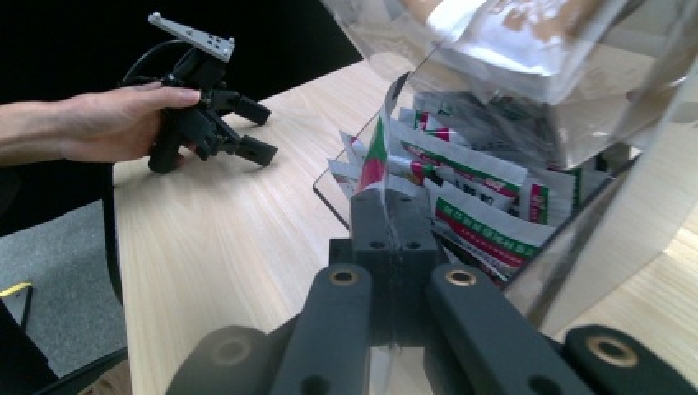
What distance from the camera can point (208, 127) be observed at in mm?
345

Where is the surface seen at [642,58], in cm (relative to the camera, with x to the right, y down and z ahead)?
(9.2, -4.3, 11.1)

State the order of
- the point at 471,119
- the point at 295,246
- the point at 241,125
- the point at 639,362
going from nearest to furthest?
the point at 639,362 → the point at 471,119 → the point at 295,246 → the point at 241,125

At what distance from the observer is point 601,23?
91mm

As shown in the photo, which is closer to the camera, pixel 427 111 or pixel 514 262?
pixel 514 262

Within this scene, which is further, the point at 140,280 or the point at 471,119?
the point at 140,280

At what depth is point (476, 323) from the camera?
58mm

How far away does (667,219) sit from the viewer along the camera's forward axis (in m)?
0.200

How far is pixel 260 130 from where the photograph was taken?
45.6cm

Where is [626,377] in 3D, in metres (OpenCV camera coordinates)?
(0.038, 0.024, 0.048)

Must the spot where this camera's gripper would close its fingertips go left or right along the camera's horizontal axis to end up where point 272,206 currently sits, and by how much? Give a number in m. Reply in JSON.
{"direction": "left", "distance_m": 0.081}

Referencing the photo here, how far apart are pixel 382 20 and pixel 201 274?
242mm

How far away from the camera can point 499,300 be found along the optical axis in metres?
0.064

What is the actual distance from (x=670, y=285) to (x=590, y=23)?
21.9cm

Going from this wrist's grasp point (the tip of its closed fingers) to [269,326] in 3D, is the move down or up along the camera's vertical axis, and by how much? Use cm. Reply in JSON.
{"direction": "down", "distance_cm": 8.3}

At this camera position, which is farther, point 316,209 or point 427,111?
point 316,209

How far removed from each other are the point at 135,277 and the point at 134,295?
0.067ft

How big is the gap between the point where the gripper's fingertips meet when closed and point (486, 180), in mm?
68

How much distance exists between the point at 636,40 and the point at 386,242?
0.095 m

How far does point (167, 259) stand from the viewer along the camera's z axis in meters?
0.313

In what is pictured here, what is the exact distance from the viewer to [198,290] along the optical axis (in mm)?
281

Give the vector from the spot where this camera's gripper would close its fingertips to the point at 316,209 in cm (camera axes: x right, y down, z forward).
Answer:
(-3.8, 0.5, 21.6)

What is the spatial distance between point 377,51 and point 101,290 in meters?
1.471

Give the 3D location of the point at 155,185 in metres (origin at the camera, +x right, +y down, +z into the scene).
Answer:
(-0.219, -0.014, 0.405)

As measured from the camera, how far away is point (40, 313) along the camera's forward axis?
49.07 inches

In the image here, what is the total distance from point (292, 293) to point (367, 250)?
19.8 cm

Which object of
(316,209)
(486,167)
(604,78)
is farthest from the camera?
(316,209)
